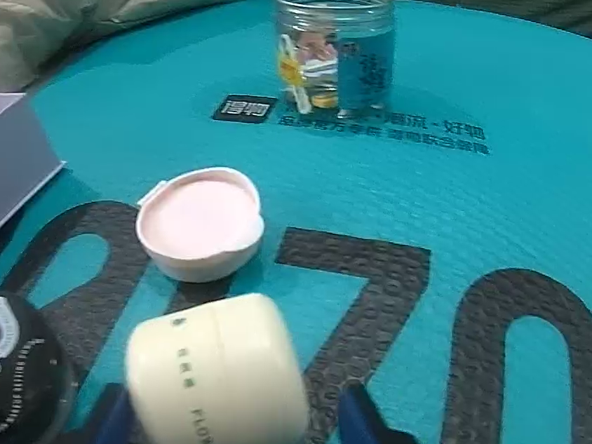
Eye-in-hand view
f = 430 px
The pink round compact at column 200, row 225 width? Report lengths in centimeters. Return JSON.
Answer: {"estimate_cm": 5.5}
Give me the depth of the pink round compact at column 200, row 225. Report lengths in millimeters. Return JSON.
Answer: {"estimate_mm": 193}
